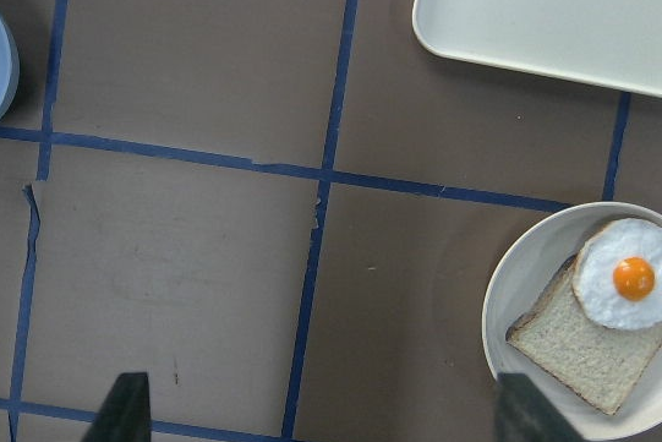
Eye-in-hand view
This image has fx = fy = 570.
### Would a 20 inches advance of the TCP along its approach vector fall short of the plate at (537, 254)?
no

### Would a 16 inches advance of the TCP along its approach vector fall short of the bread?
no

### In the left-right direction, how far is the plate at (537, 254) from the fingers?
8.2 inches to the right

### Determine the left-right offset of the bread from the fingertips.
10.2 inches to the right

